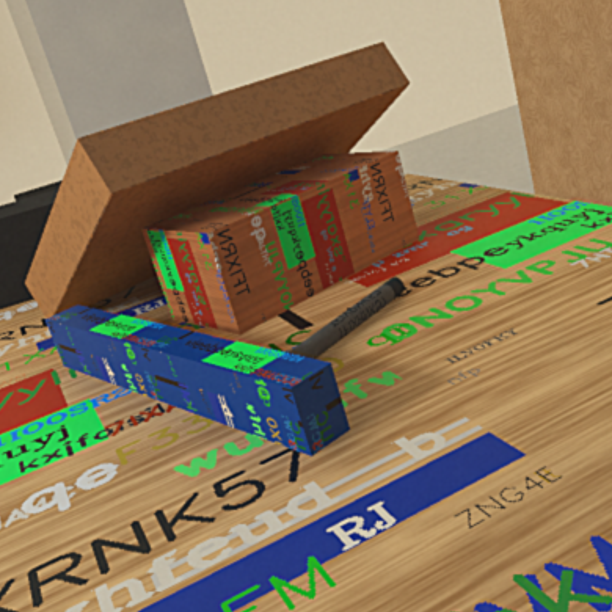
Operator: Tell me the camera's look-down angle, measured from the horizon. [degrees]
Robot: 19
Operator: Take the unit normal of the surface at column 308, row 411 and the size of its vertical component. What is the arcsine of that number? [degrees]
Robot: 1
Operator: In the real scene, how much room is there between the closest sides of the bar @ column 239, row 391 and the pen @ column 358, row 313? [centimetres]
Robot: 0.4
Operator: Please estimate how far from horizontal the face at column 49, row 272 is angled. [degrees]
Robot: 90
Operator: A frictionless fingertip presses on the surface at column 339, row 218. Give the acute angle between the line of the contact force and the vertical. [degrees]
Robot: 90
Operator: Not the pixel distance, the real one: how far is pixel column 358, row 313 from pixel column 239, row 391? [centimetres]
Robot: 8.0
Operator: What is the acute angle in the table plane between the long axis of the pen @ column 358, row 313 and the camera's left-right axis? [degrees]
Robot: 50
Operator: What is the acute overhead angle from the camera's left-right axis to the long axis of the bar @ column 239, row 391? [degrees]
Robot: 50
